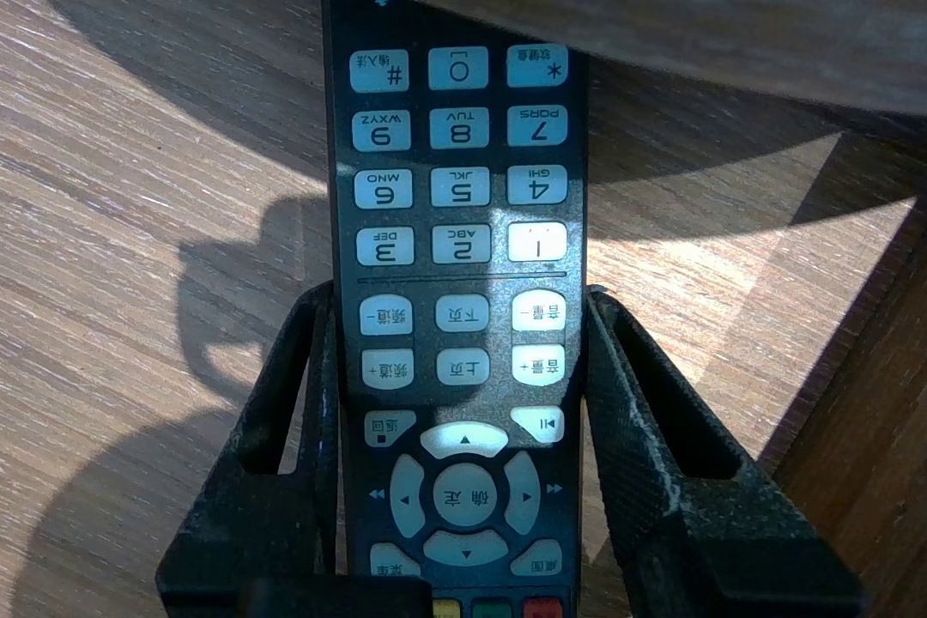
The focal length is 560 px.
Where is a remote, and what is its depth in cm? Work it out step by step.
Location: (457, 197)
Endpoints: (336, 308), (582, 308)
Apparent size = 582 - 336 = 246 px
True size ≈ 4.0 cm
Depth = focal length × true size / apparent size = 560 × 4.0 / 246 = 9.1 cm
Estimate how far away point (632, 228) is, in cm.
12.5
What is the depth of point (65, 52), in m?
0.131
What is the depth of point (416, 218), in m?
0.090
